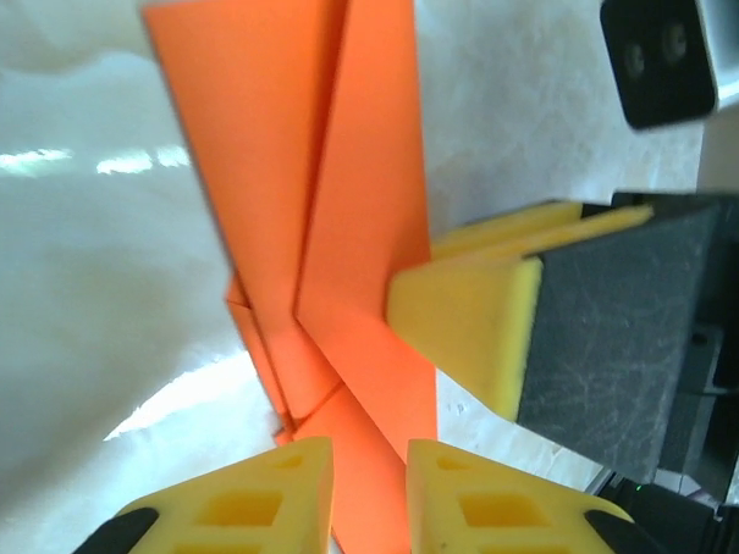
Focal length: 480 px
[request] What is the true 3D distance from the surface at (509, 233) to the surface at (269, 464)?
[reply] 9.7 centimetres
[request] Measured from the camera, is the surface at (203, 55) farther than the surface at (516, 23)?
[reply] no
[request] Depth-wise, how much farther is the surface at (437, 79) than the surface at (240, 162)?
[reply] 4.4 centimetres
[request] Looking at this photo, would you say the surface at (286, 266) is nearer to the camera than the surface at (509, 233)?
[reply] yes
